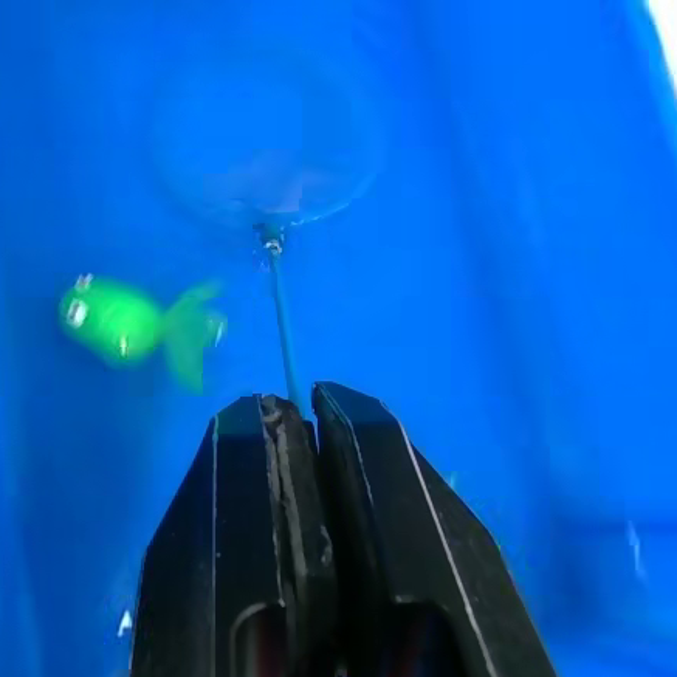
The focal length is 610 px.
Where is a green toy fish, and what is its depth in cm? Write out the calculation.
Position in the image: (113, 318)
Opposite edges: (67, 292), (217, 342)
Size in pixels = sqrt((217 - 67)^2 + (342 - 292)^2) = 158 px
Actual size: about 3.8 cm
Distance = focal length * actual size / size in pixels = 610 * 3.8 / 158 = 14.7 cm
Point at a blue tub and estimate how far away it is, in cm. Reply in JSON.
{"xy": [512, 329], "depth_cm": 18.9}
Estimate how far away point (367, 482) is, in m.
0.065
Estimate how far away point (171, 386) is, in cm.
14.8
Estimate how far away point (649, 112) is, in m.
0.156
